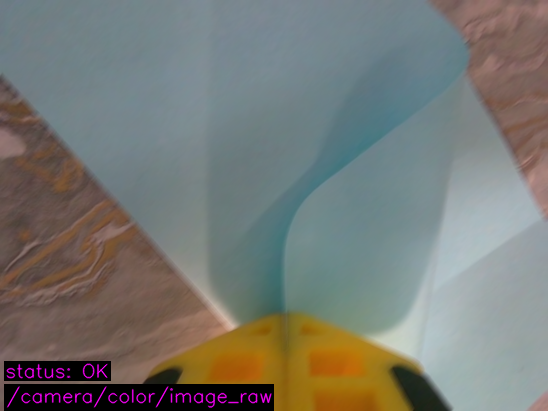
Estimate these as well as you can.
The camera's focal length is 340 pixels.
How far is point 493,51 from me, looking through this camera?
Roughly 100 mm
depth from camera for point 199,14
Roughly 80 mm
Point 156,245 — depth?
Roughly 85 mm
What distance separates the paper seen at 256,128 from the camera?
Roughly 86 mm
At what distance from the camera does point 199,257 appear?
Roughly 87 mm
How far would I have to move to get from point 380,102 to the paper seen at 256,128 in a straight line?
Roughly 35 mm
